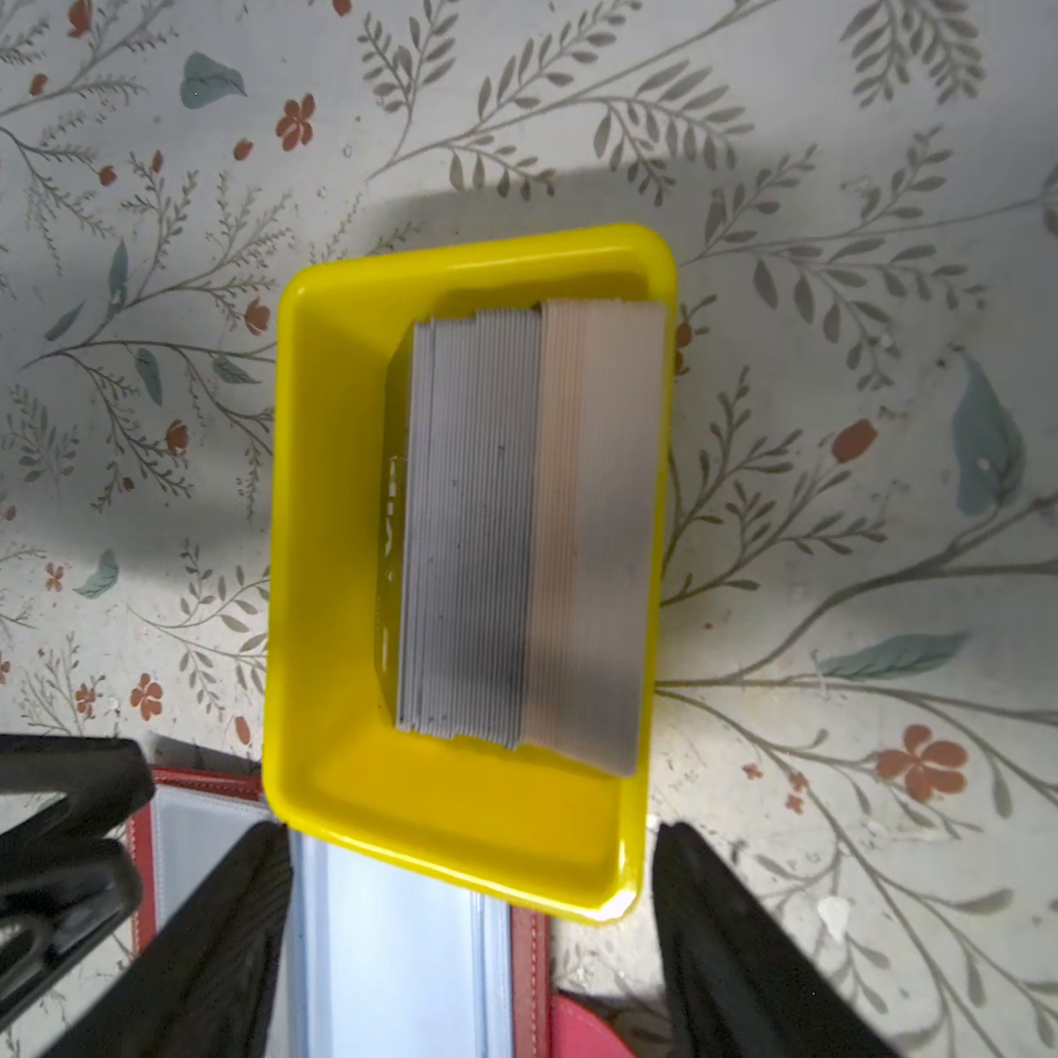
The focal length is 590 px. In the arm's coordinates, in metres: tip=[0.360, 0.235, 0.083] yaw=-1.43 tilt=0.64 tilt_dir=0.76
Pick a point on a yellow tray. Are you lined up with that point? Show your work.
Yellow tray: pixel (517, 824)
Where the gripper would land if lowered vertically: (584, 733)
Gap right in the image ≈ -0.011 m
Gap up in the image ≈ -0.017 m
Image right, in the arm's axes = (cos(yaw), sin(yaw)) = (cos(-1.43), sin(-1.43)) = (0.140, -0.990)
Image up, in the arm's axes = (-sin(yaw), cos(yaw)) = (0.990, 0.140)
Move = gap right × image right + gap up × image up = -0.011 × (0.140, -0.990) + (-0.017) × (0.990, 0.140) = (-0.018, 0.009) m
Target = tip + move = (0.360, 0.235) + (-0.018, 0.009) = (0.342, 0.244) m
Distance to move = √((-0.018)² + 0.009²) = 0.02012 m
Lined up (within 0.02 m)? 0.02012 ≥ 0.02, so no
